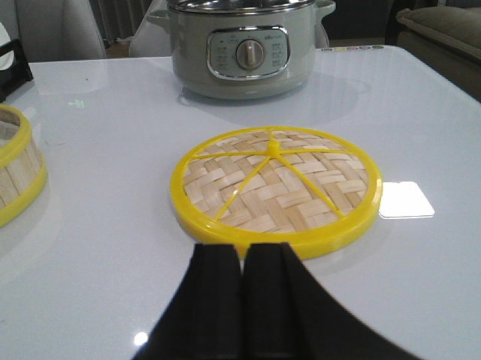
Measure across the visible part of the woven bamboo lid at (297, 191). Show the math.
Physical size ≈ 20.7 cm
Endpoints: (170, 187), (380, 195)
Size in the image = √((380 − 170)² + (195 − 187)²) = 210 px
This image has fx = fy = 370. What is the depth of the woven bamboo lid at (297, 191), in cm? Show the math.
Depth = focal length × physical size ÷ size in the image = 370 × 20.7 ÷ 210 = 36.5 cm
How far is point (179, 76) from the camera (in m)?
0.610
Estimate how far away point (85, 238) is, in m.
0.354
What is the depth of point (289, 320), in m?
0.080
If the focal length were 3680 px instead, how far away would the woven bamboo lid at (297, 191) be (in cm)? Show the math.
Depth = focal length × physical size ÷ size in the image = 3680 × 20.7 ÷ 210 = 362.7 cm
